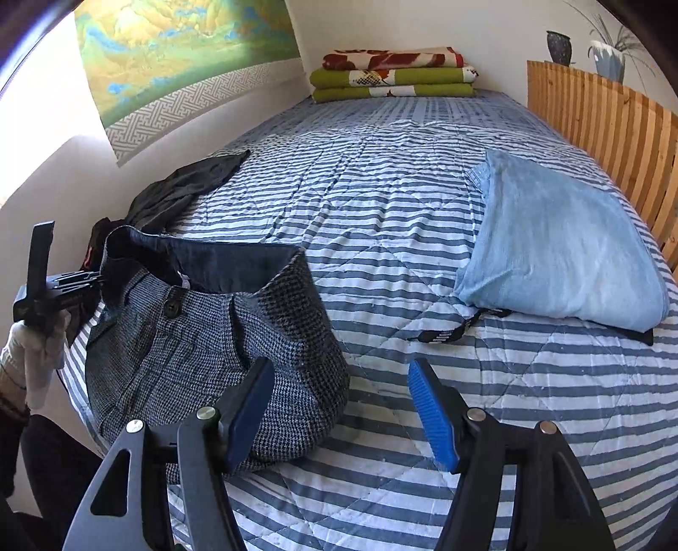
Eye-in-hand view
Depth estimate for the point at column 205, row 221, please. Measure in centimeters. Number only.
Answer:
46.1
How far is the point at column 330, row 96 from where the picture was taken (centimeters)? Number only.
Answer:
115.4
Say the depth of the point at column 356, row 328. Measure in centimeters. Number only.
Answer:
23.6
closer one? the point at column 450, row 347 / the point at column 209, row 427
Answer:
point at column 209, row 427
